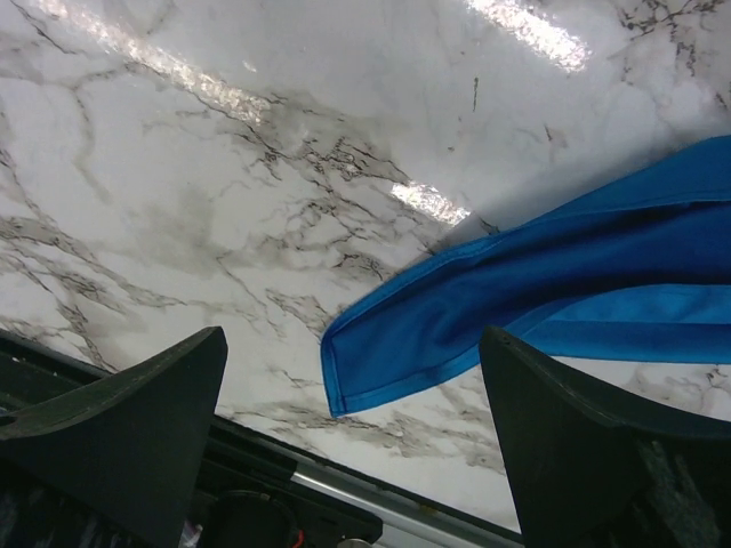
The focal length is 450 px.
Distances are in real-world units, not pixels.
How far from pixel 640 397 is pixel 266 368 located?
23.0cm

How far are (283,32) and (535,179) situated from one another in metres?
0.13

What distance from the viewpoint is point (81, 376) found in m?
0.30

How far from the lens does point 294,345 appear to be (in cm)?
27.0

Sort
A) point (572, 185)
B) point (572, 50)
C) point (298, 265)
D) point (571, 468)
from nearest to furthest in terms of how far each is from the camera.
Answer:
point (571, 468) → point (572, 50) → point (572, 185) → point (298, 265)

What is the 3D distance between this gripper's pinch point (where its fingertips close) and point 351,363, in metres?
0.10

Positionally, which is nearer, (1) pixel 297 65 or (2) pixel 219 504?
(1) pixel 297 65

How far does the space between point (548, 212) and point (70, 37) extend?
223 millimetres

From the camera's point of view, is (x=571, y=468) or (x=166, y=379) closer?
(x=571, y=468)

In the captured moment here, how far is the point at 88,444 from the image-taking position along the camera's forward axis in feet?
0.25

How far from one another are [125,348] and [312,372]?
12.1 cm

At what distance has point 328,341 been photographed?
0.844 feet

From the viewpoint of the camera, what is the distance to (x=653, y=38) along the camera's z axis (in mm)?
174

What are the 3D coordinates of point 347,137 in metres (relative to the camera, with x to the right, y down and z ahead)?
(-0.009, -0.063, 0.204)

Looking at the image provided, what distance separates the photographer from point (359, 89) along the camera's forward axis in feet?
0.63

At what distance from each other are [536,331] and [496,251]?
0.05 meters

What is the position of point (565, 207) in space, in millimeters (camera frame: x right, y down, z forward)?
(88, -31, 200)

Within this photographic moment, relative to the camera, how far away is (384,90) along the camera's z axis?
0.631 feet

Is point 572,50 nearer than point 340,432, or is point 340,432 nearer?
point 572,50

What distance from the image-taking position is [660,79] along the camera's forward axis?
0.594 ft

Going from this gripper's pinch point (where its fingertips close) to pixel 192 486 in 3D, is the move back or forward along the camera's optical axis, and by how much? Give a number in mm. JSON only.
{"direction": "back", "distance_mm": 27}

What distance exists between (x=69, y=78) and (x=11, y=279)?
0.439 feet

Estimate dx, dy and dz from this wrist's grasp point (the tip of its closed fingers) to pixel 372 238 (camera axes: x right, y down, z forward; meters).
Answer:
(0.008, -0.039, 0.080)

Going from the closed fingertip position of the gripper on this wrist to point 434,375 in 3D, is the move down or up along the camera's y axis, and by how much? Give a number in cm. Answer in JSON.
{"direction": "down", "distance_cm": 3.0}

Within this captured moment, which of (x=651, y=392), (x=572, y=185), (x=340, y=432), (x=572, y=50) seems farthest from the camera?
(x=340, y=432)

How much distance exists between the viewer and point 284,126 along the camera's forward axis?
203 millimetres

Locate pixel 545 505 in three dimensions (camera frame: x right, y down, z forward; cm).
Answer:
(3.8, 4.9, 9.5)
